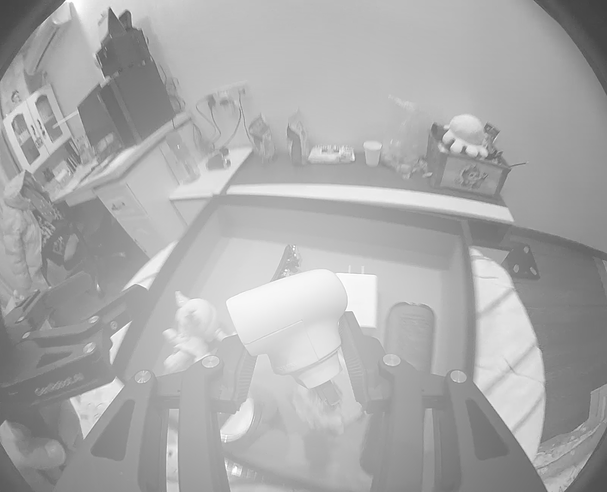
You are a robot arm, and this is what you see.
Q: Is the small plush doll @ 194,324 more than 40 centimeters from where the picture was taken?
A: no
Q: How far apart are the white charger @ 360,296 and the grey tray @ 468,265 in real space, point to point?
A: 9.9 centimeters
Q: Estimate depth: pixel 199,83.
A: 81.9 centimeters
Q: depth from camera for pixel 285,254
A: 24.3 centimeters
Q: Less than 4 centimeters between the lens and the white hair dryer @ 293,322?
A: no
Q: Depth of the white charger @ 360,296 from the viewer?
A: 19.0 centimeters
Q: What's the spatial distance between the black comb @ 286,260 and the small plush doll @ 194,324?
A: 11.0 centimeters
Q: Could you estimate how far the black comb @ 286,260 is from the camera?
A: 23.7 centimeters
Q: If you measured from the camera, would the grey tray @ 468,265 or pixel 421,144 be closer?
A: the grey tray @ 468,265
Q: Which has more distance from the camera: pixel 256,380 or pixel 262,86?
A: pixel 262,86
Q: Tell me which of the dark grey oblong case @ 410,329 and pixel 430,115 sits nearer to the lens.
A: the dark grey oblong case @ 410,329
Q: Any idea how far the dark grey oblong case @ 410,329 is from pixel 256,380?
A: 13.8 centimeters
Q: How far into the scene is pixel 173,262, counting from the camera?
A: 22.1 centimeters
